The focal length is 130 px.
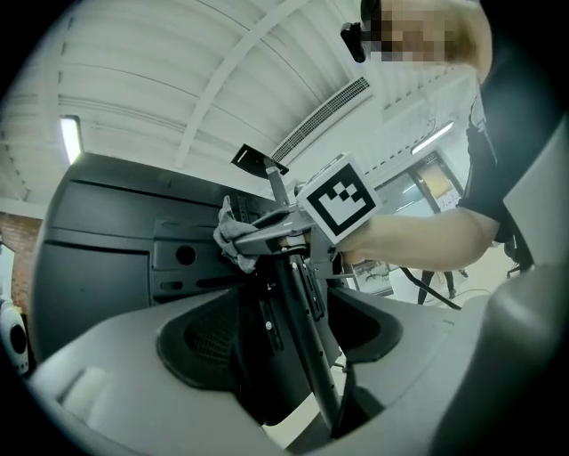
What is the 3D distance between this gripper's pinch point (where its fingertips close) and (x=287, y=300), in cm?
15.4

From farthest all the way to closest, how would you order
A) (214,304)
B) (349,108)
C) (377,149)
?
(377,149) > (349,108) > (214,304)

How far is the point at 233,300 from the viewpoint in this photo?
0.08m

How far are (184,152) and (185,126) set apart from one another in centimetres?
29.2

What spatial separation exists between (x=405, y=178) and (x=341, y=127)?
9.784 feet

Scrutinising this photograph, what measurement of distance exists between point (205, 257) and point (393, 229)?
10.65 inches

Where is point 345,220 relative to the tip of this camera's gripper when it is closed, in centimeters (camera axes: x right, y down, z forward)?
(5.2, -5.8, 1.5)

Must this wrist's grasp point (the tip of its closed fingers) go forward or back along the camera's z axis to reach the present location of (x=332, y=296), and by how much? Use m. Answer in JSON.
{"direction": "back", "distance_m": 0.032}

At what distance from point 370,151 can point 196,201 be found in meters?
3.12

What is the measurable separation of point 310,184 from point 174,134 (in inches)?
69.58

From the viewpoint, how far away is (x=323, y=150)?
155.8cm

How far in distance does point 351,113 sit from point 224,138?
1462 millimetres

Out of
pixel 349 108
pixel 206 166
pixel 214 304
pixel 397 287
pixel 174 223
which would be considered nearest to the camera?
pixel 214 304

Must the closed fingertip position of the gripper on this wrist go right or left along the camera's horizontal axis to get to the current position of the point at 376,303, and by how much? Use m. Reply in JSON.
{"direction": "right", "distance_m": 0.038}

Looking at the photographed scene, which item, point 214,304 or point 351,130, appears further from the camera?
point 351,130

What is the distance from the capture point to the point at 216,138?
131.1 centimetres

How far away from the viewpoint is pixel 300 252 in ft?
0.57

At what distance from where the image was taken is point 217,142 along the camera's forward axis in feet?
4.44

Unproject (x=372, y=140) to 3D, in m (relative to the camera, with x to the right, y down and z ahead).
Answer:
(1.640, -1.553, 1.965)

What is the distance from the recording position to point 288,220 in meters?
0.17

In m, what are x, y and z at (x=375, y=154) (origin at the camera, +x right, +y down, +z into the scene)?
(1.975, -1.510, 2.369)

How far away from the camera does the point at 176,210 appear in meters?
0.27

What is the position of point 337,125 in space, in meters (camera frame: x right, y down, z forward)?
(0.599, -1.112, 1.241)

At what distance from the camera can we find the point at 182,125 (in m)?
1.01

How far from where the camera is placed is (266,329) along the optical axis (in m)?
0.26

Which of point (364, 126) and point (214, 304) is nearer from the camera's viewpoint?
point (214, 304)
